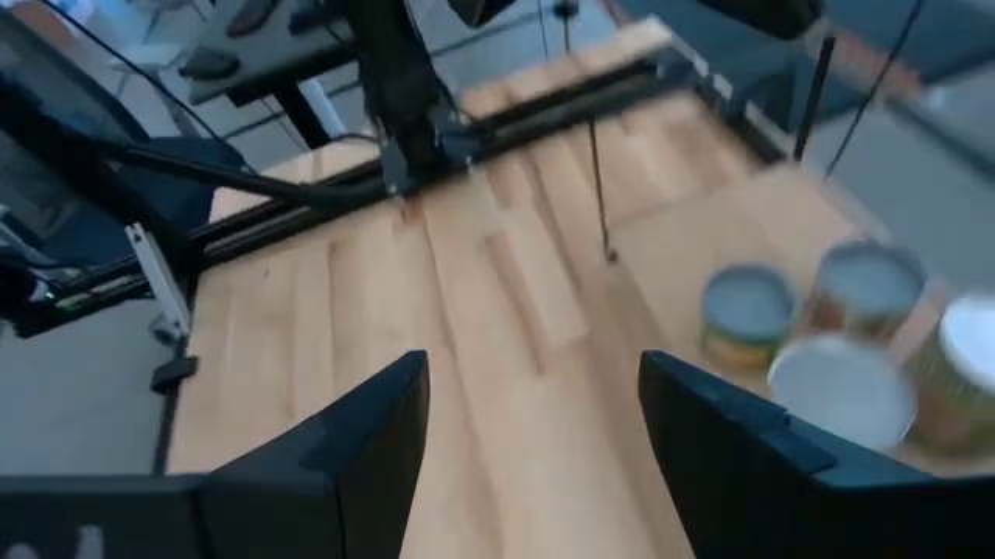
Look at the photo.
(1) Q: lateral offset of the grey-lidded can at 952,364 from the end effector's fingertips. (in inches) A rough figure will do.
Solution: right 9 in
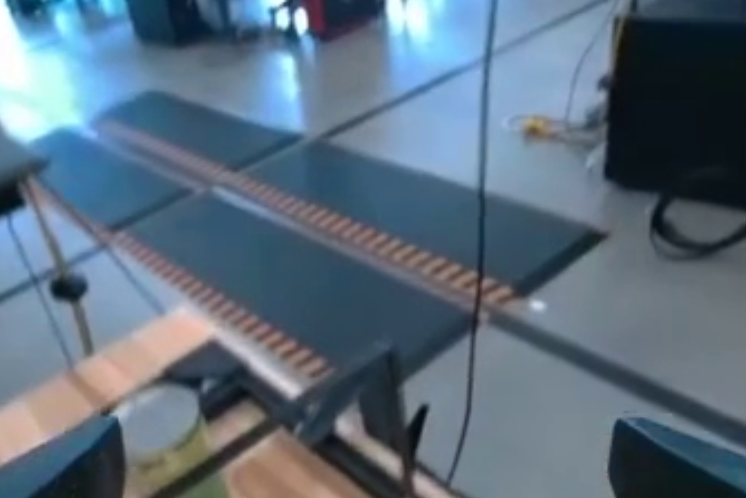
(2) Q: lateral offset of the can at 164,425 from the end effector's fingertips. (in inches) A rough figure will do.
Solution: left 5 in
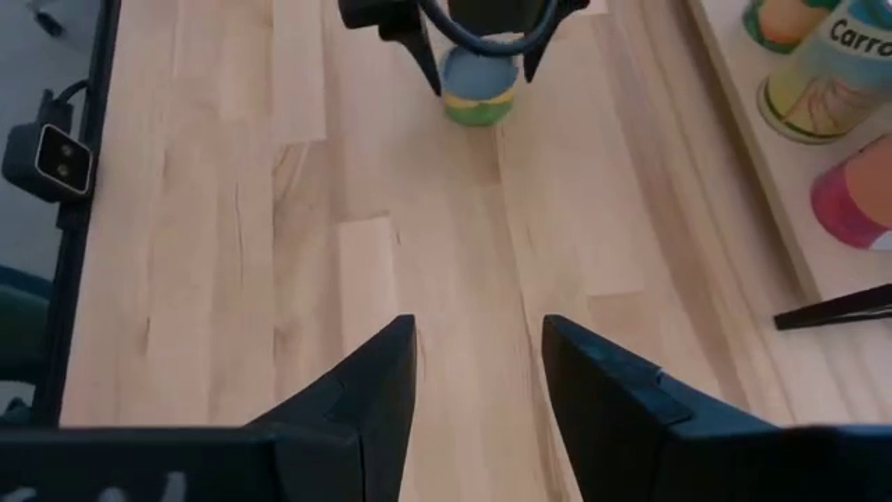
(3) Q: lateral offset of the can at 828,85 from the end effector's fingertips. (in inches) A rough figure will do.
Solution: right 9 in
